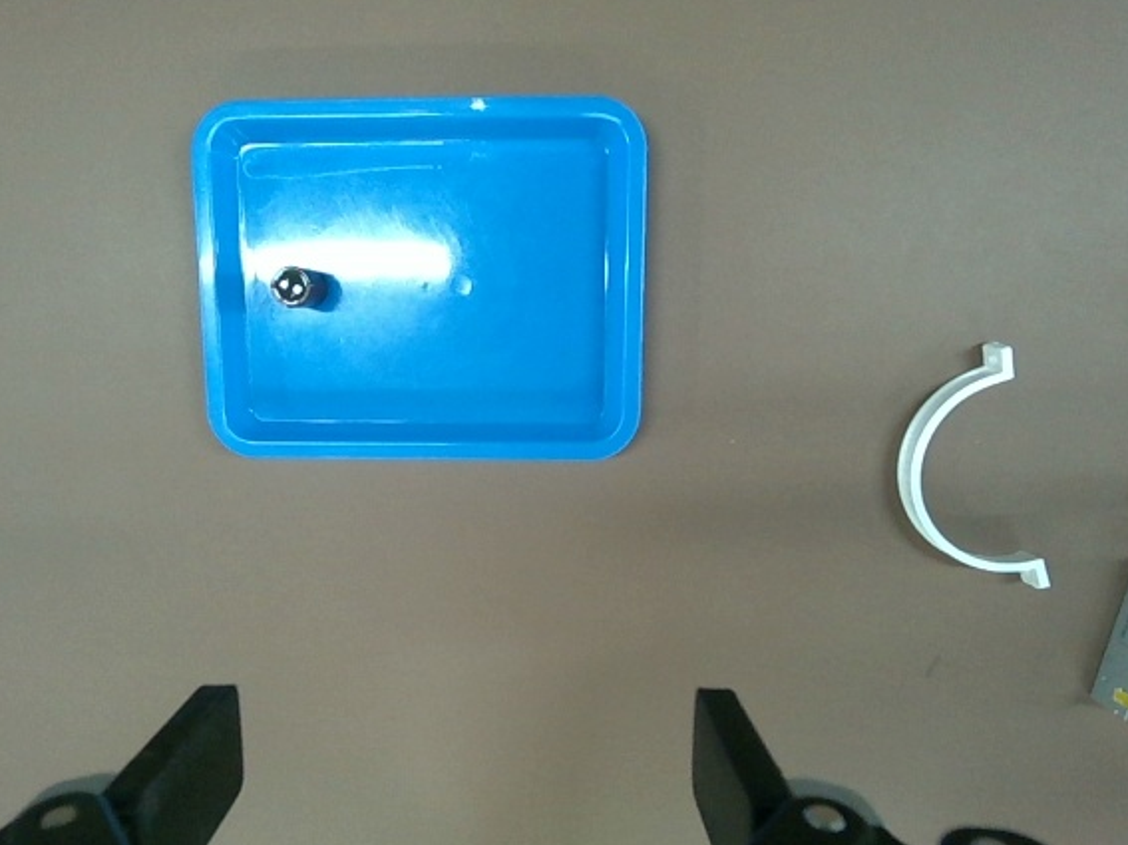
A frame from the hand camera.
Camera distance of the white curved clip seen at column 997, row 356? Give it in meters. 0.575 m
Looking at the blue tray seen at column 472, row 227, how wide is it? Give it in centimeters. 33.2 cm
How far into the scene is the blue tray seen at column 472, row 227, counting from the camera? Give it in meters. 0.591 m
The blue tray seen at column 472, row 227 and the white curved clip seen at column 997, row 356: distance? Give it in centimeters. 40.8 cm
